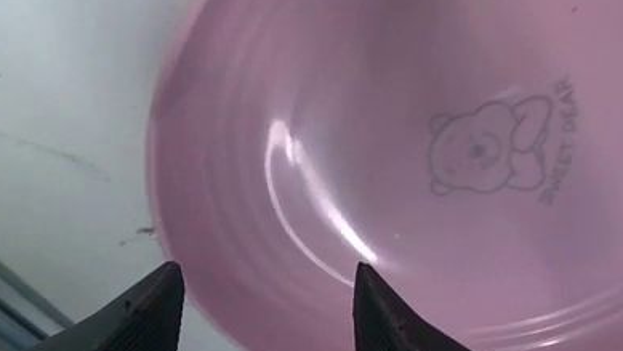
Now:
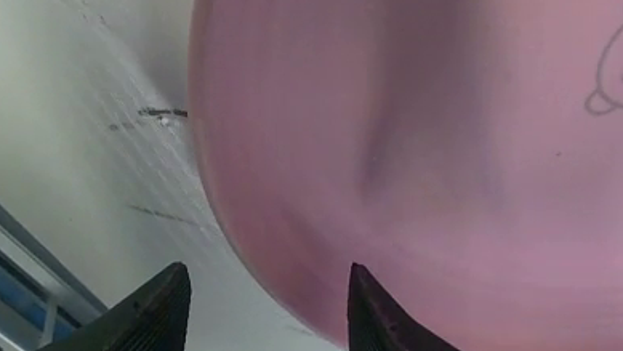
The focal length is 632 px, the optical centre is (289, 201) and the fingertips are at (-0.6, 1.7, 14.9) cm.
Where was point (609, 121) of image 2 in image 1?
[450, 199]
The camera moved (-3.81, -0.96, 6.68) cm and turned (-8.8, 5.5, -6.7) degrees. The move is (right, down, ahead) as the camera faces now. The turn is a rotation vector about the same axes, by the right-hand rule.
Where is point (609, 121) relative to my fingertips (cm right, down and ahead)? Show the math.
Match in image 1: (450, 199)
Lens distortion: small
Corrected for the turn = (450, 199) rotated by (8.8, -5.5, 6.7) degrees = (393, 117)
Parallax in x = 393 - 609 = -216 px
Pixels from centre = 393 - 289 = 104 px
Depth = (focal length * move right - pixels from centre * move ahead) / parallax = (632 * (-3.81) - 104 * 6.68) / (-216) = (-2407.92 - 694.72) / (-216) = -3102.64 / (-216) = 14.4 cm
Right of the camera = (x - centre x) * depth / focal length = (609 - 289) * 14.4 / 632 = 7.3 cm
Down from the camera = (y - centre y) * depth / focal length = (121 - 201) * 14.4 / 632 = -1.8 cm
From the fingertips = (right, down, depth) - fingertips = (7.3, -1.8, 14.4) - (-0.6, 1.7, 14.9) = (7.9, -3.5, -0.5) cm
Would the fingertips close on that exact spot? no
